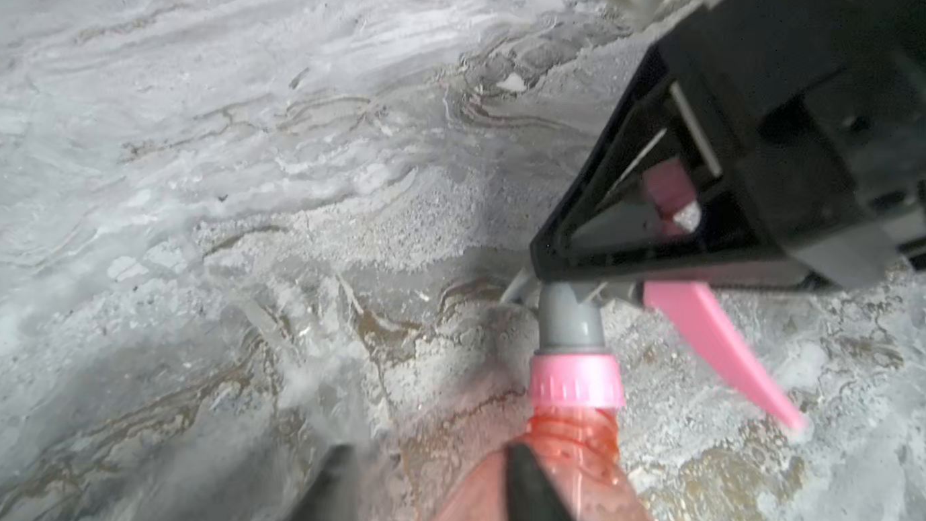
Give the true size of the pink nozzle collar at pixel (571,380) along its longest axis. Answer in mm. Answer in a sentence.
Measured end to end, the pink nozzle collar at pixel (571,380) is approximately 30mm.

